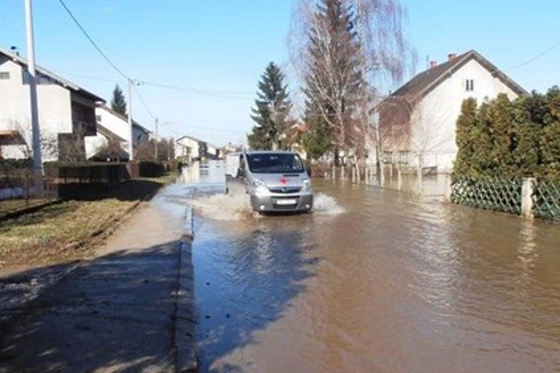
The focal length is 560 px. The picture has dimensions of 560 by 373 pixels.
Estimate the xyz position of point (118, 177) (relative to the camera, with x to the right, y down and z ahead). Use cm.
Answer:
(-1104, -57, 3874)

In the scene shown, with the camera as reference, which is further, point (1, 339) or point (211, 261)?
point (211, 261)

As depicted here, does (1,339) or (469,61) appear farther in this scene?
(469,61)

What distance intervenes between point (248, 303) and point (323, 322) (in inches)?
51.5

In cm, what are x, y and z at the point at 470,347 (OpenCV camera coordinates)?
(185, 156, 539)

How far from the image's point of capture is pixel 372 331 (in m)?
5.94

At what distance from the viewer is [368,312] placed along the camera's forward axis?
6624mm

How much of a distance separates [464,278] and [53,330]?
5646mm

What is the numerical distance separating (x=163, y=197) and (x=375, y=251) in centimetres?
1579

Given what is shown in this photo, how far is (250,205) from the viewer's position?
56.3ft

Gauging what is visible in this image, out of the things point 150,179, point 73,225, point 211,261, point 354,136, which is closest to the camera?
point 211,261

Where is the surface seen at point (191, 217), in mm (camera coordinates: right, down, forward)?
(-2585, 912, 16443)

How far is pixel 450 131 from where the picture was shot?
47.1 m

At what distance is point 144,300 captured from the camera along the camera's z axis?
22.5 feet

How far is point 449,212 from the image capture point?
17.5 m

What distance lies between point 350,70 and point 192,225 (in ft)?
83.1

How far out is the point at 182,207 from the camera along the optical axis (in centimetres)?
2007

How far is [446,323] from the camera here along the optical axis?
614cm

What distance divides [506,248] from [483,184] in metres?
7.49

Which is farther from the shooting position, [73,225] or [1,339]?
[73,225]

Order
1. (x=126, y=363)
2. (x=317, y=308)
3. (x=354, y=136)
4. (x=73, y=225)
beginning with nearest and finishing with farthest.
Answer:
(x=126, y=363) → (x=317, y=308) → (x=73, y=225) → (x=354, y=136)

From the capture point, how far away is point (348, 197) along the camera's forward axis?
2449 cm

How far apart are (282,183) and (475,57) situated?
121 feet
